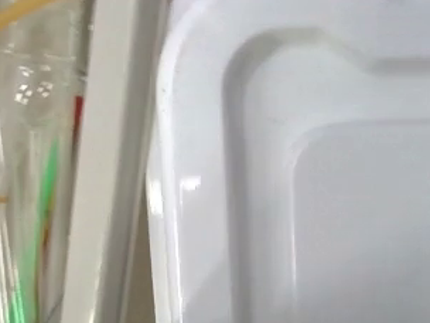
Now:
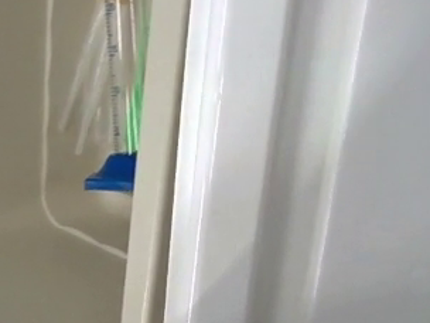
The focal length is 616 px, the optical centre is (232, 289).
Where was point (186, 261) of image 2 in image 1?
moved
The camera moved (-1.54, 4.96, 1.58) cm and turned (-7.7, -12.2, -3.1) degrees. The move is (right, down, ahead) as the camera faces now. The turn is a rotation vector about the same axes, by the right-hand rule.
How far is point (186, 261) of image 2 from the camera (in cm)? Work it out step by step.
In image 1: it moved, so can't triangulate
Depth ≈ 14.6 cm
